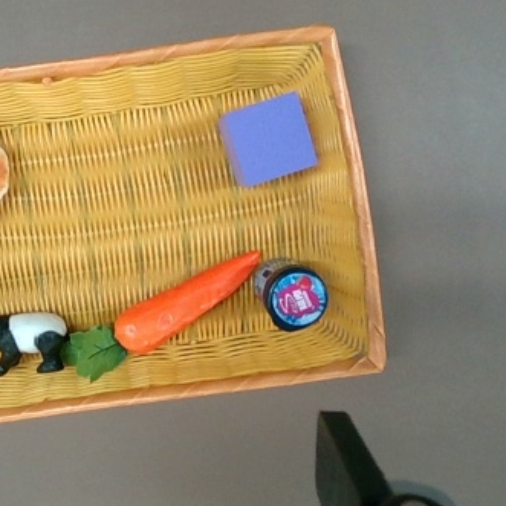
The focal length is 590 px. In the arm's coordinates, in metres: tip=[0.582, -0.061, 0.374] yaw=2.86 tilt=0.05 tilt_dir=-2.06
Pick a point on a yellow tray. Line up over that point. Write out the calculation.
Yellow tray: pixel (130, 201)
Spot straight below the gripper: (164, 273)
Offset right in the picture ≈ -0.029 m
Offset up in the picture ≈ 0.065 m
Picture right, in the arm's axes = (cos(yaw), sin(yaw)) = (cos(2.86), sin(2.86)) = (-0.961, 0.278)
Picture up, in the arm's axes = (-sin(yaw), cos(yaw)) = (-0.278, -0.961)
Move = offset right × picture right + offset up × picture up = -0.029 × (-0.961, 0.278) + 0.065 × (-0.278, -0.961) = (0.010, -0.071) m
Target = tip + move = (0.582, -0.061) + (0.010, -0.071) = (0.592, -0.132) m
Distance to move = √(0.010² + (-0.071)²) = 0.072 m
Lined up already (within 0.02 m)? 0.072 ≥ 0.02, so no
